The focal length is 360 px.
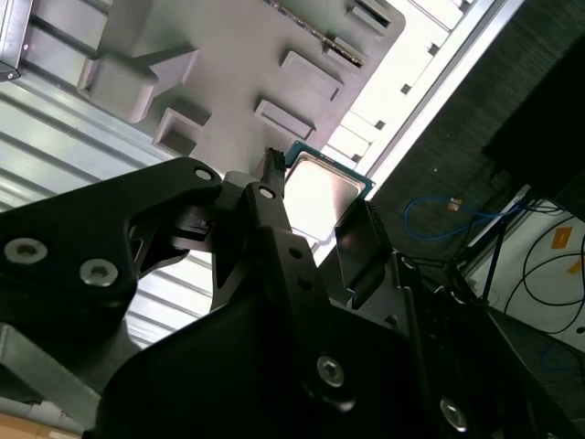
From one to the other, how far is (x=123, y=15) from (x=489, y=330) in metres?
0.34

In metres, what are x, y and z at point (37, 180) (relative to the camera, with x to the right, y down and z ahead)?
(-0.267, -0.039, 0.375)

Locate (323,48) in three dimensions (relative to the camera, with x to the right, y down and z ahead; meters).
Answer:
(0.027, -0.147, 0.312)

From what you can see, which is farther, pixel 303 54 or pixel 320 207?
pixel 303 54

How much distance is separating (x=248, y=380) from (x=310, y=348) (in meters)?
0.01

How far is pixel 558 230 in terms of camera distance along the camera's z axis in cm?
124.0

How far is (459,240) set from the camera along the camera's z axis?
1411 millimetres

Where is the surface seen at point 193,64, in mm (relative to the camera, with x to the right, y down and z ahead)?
(-87, -135, 317)

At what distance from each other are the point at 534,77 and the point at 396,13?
109.6 centimetres

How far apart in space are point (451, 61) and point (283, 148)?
0.568 feet

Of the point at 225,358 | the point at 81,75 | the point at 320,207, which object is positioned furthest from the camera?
the point at 81,75

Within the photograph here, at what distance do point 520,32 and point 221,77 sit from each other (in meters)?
1.12

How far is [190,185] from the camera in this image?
0.329 ft

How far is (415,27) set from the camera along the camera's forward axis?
313 millimetres

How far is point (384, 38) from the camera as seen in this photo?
0.31 metres

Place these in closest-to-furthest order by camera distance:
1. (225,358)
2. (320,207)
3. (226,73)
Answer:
(225,358)
(320,207)
(226,73)

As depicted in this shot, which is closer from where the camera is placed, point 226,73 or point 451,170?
point 226,73

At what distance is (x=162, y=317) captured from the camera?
470 mm

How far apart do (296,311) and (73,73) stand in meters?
0.36

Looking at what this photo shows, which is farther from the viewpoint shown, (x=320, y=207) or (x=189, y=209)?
(x=320, y=207)

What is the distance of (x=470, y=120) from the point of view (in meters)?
1.18

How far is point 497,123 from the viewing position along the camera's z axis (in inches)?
46.76

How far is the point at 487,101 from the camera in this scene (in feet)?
3.79
